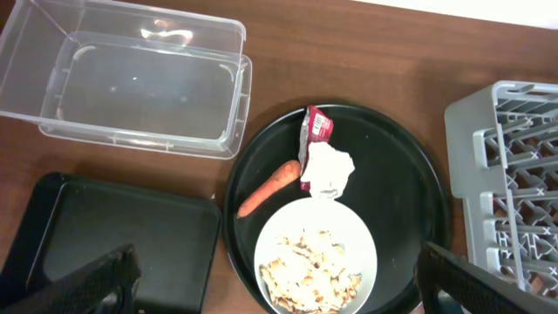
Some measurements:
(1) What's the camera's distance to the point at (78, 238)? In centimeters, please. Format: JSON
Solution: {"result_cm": 42.0}
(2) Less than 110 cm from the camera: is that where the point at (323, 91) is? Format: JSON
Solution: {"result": true}
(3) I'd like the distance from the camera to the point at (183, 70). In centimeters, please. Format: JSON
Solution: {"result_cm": 49.5}
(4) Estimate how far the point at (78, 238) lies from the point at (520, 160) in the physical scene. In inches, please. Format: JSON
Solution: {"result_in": 26.9}
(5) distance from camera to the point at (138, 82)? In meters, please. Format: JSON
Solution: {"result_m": 0.484}
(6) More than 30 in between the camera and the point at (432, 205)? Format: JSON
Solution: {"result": false}
